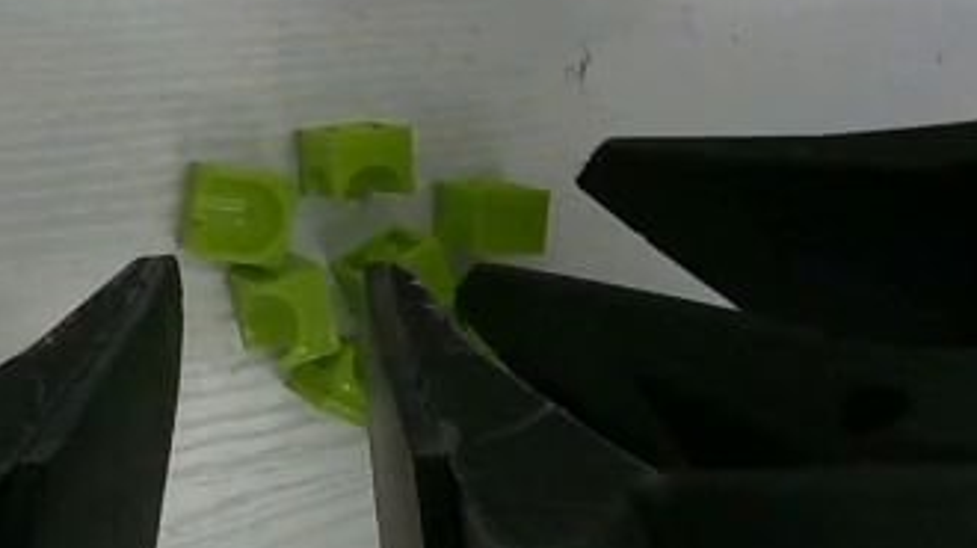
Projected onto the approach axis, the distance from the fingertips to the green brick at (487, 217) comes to 4.8 centimeters.
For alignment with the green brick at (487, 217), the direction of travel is right.
